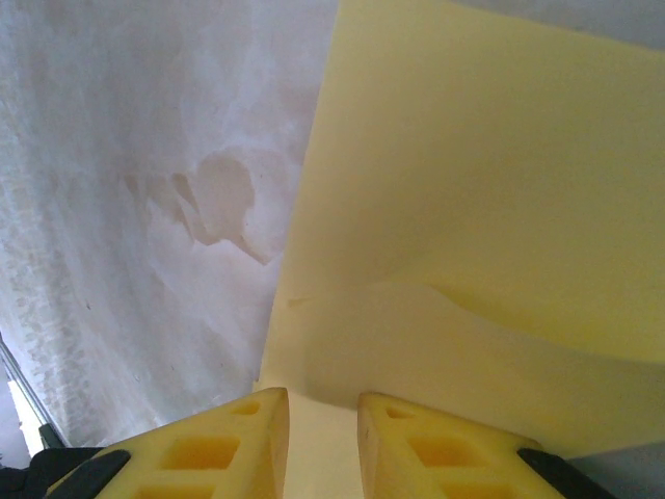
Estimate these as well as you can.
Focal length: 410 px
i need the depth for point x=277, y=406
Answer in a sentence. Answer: It's roughly 81 millimeters from the lens.
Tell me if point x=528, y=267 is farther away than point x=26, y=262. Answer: No
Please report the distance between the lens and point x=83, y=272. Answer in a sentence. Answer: The depth is 215 millimeters.
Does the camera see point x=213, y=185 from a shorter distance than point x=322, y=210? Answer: No
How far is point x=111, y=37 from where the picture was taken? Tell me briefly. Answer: Depth: 130 millimeters.
